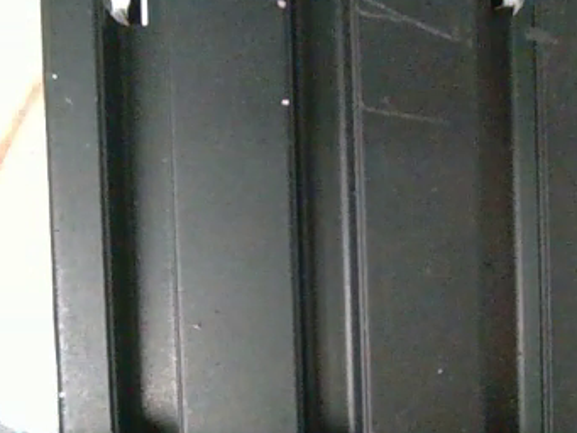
Operator: What depth does the camera see the spot at pixel (432,205) at (millimeters)? A rough figure will do. Leave out the unit.
Robot: 72
Operator: between the spot at pixel (14,393) and the spot at pixel (107,68) which is further from camera
Robot: spot at pixel (14,393)
Operator: Along the viewing direction, how far away is the spot at pixel (555,254) (millimeters)? A rough figure will do. Leave out the unit.
Robot: 72
Operator: Next, the distance between the spot at pixel (14,393) and the spot at pixel (315,271). Give it in millimeters. A rough figure will do. Leave out the unit.
Robot: 172
Operator: Give me the range from the camera to the spot at pixel (315,271). Give it in millimeters. A rough figure will do. Leave out the unit.
Robot: 77
Operator: The spot at pixel (493,374) — depth (millimeters)? A rough figure will do. Leave out the unit.
Robot: 74
Operator: Could you check if the spot at pixel (545,367) is closer to the camera than 90 millimetres? Return a boolean.
Robot: true
Operator: Any idea how far the spot at pixel (545,367) is from the spot at pixel (555,254) (millimeters)? A rough figure will do. Leave out the unit.
Robot: 13
